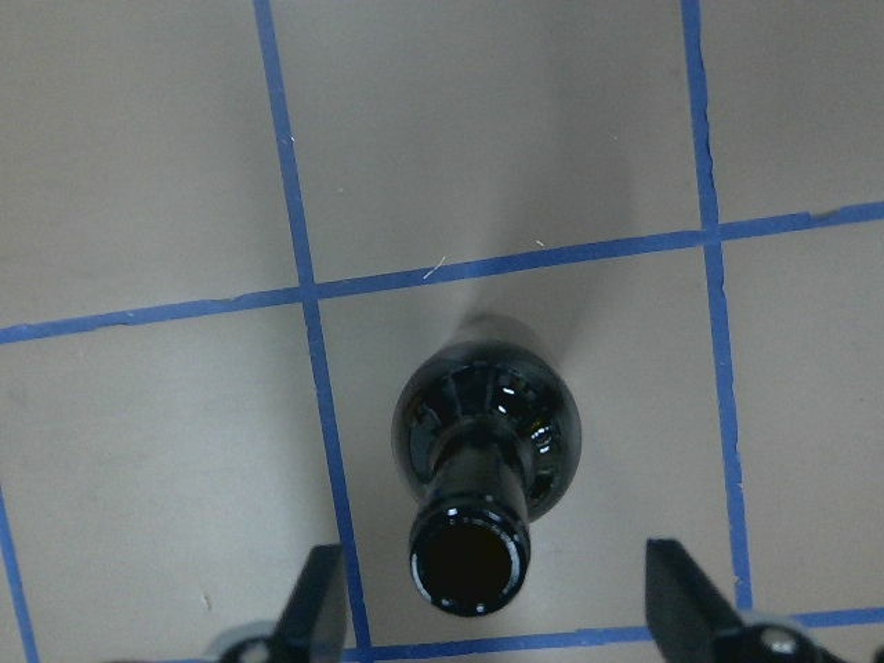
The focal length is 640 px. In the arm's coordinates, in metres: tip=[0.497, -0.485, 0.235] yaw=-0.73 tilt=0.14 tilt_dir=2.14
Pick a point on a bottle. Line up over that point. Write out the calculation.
Bottle: at (486, 421)
Going straight down, the gripper lands at: (493, 567)
Offset right in the picture ≈ -0.006 m
Offset up in the picture ≈ 0.027 m
Picture right, in the arm's axes = (cos(yaw), sin(yaw)) = (cos(-0.73), sin(-0.73)) = (0.745, -0.667)
Picture up, in the arm's axes = (-sin(yaw), cos(yaw)) = (0.667, 0.745)
Move = offset right · picture right + offset up · picture up = -0.006 · (0.745, -0.667) + 0.027 · (0.667, 0.745) = (0.014, 0.024) m
New position = tip + move = (0.497, -0.485) + (0.014, 0.024) = (0.511, -0.461) m
Distance to move = √(0.014² + 0.024²) = 0.028 m
Lined up already (within 0.02 m)? 0.028 ≥ 0.02, so no
